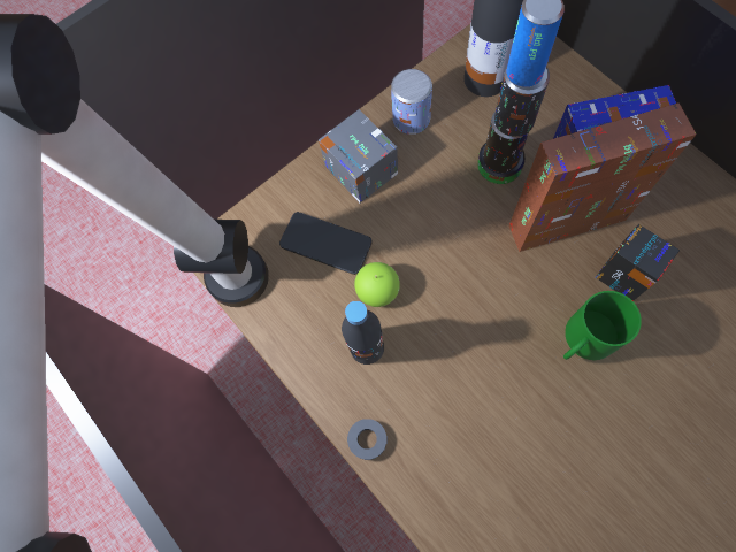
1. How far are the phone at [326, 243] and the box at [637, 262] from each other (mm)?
That's roughly 529 millimetres.
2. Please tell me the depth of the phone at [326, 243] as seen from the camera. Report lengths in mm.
Approximately 1108 millimetres.
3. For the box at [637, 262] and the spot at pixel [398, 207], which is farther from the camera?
Probably the spot at pixel [398, 207].
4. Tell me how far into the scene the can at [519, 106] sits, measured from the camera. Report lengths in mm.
Close to 905 millimetres.
